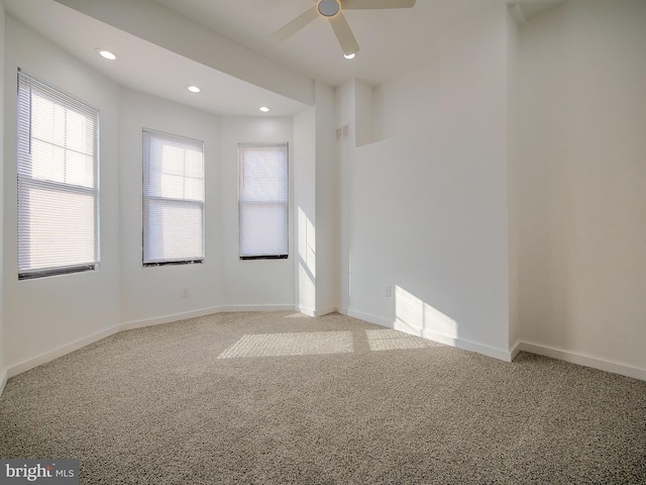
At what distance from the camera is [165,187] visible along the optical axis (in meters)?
3.74

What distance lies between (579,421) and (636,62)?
2659mm

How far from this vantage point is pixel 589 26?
7.95ft

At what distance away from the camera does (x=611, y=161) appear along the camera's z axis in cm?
235

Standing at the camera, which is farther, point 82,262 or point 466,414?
point 82,262

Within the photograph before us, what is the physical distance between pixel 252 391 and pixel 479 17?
376 centimetres

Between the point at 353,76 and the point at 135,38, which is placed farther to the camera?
the point at 353,76

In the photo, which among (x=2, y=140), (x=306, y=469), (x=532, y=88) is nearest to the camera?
(x=306, y=469)

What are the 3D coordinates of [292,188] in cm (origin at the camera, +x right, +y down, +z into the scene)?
(-45, -80, 431)

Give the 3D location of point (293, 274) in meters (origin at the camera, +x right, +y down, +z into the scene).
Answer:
(-0.44, 0.47, 4.36)

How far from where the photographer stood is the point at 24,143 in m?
2.47

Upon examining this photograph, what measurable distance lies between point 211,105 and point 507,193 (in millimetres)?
3608

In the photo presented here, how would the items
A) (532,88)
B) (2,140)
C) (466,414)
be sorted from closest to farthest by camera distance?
(466,414) < (2,140) < (532,88)

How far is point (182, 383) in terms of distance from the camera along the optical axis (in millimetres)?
2268

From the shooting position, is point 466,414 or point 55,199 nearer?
point 466,414

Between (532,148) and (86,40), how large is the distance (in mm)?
4120

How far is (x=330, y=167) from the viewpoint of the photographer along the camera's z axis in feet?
13.5

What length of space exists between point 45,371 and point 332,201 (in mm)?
3435

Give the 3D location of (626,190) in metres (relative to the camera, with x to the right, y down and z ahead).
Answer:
(2.38, -0.41, 2.30)

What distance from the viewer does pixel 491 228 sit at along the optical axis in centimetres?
267

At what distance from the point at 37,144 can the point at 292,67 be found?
2707 millimetres

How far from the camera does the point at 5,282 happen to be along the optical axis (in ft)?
7.62

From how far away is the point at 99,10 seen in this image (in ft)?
7.59
